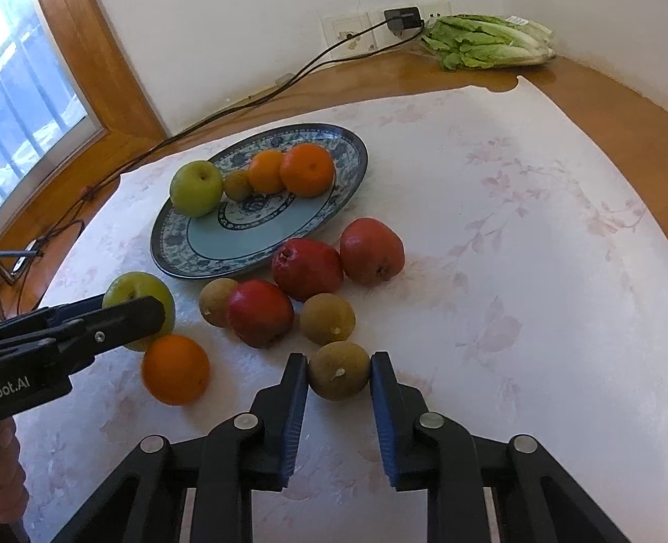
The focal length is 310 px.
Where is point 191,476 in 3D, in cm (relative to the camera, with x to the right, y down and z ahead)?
(-3.7, 5.2, 6.1)

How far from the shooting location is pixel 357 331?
14.2 centimetres

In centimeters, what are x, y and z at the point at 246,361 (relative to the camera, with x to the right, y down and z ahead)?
(-4.4, 4.4, 14.7)

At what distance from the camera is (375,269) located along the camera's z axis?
0.458ft

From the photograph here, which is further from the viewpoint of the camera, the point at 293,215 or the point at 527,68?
the point at 527,68

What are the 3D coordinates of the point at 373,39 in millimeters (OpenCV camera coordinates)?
(69, -423, 455)

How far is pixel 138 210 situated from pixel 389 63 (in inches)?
16.50

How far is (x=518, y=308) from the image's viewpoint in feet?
0.405

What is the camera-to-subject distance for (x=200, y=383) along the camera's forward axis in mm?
135

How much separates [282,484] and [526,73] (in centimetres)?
49.9

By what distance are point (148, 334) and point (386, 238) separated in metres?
0.122

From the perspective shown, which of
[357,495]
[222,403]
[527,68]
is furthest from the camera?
[527,68]

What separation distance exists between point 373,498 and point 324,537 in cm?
2.6

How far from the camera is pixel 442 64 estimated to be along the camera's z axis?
1.154 ft

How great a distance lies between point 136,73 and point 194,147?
0.217 m

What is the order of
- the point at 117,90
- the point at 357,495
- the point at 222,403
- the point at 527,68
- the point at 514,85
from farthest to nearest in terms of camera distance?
1. the point at 117,90
2. the point at 527,68
3. the point at 514,85
4. the point at 222,403
5. the point at 357,495

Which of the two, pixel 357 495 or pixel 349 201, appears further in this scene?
pixel 349 201

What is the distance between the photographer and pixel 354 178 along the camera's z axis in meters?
0.193

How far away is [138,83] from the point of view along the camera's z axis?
1.267ft

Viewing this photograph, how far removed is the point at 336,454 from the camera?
0.109 metres

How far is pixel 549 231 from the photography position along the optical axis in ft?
0.460

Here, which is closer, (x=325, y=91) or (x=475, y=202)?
(x=475, y=202)

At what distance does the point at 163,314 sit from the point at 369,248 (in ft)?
0.338
